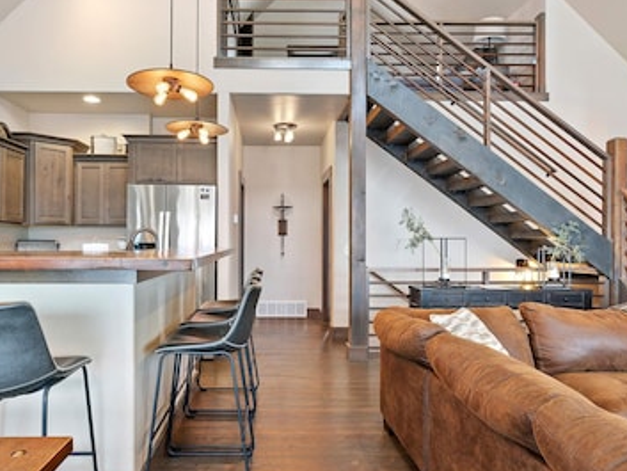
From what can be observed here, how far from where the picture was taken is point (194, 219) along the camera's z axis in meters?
4.91

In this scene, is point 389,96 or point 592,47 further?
point 592,47

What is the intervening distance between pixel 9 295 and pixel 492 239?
5.50 metres

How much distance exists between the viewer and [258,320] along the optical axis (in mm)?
6949

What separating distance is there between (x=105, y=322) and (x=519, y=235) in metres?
4.96

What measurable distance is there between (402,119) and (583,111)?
2.92 meters

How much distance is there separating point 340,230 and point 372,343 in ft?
4.83

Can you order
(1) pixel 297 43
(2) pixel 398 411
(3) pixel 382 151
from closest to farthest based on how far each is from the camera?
(2) pixel 398 411 < (3) pixel 382 151 < (1) pixel 297 43

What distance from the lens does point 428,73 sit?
534cm

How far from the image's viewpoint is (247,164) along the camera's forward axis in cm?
741

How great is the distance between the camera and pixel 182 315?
3.25m

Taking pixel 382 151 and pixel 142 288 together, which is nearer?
pixel 142 288

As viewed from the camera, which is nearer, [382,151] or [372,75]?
[372,75]

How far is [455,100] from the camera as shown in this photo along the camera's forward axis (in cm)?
518

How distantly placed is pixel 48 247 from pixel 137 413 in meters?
3.99

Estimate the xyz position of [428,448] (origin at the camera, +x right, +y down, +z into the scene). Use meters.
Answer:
(0.51, 0.96, 2.19)

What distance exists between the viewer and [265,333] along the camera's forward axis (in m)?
6.03

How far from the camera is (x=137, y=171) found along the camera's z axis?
16.9ft

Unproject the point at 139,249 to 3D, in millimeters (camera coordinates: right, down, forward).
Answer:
(-1021, 84, 2727)

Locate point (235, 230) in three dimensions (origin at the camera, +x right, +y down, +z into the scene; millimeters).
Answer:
(-953, -59, 5674)

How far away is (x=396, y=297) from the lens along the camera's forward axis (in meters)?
6.05

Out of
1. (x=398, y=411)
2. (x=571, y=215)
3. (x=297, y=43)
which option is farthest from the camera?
(x=297, y=43)

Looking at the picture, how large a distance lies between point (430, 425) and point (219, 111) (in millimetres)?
3763
